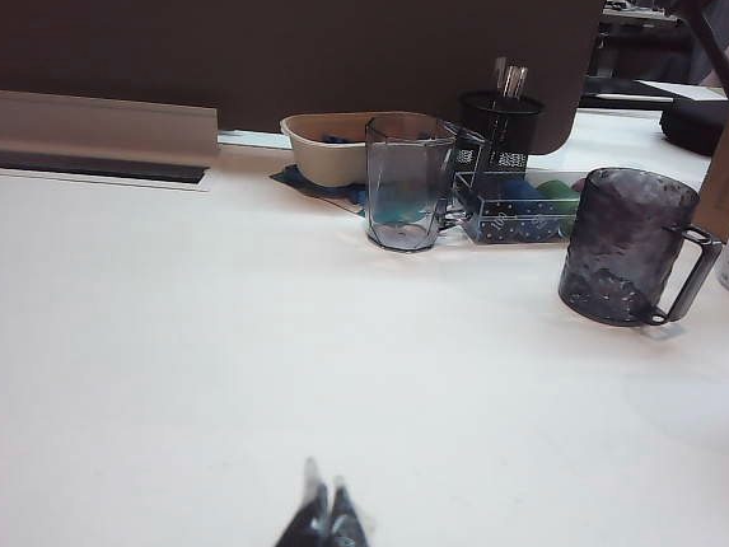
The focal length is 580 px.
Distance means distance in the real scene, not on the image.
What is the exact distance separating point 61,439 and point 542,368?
0.278 m

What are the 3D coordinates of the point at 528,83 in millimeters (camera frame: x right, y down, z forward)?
(190, -220, 665)

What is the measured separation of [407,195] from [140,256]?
0.218m

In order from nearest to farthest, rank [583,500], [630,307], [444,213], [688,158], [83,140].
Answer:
[583,500]
[630,307]
[444,213]
[83,140]
[688,158]

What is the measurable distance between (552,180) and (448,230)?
11.9 centimetres

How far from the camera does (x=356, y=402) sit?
1.095 feet

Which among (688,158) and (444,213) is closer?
(444,213)

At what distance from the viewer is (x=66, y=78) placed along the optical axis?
67.0 cm

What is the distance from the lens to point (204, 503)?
27.0 cm

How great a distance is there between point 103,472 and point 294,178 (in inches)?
15.70

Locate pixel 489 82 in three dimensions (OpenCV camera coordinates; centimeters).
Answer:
(14.4, -22.1, 66.3)

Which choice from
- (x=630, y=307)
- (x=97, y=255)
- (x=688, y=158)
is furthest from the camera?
(x=688, y=158)

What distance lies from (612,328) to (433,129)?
31.6cm

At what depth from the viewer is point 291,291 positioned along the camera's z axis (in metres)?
0.433

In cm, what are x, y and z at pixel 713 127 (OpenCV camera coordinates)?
(48.8, -20.4, 79.7)

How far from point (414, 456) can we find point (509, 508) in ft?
0.174

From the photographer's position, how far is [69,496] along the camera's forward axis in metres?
0.269

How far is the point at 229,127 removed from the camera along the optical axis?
0.696 meters

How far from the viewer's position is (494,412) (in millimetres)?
333

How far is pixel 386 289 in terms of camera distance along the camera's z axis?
0.446 metres

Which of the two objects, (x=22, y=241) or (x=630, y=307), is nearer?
(x=630, y=307)

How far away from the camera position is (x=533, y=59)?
0.650 metres

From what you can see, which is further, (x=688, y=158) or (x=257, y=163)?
(x=688, y=158)
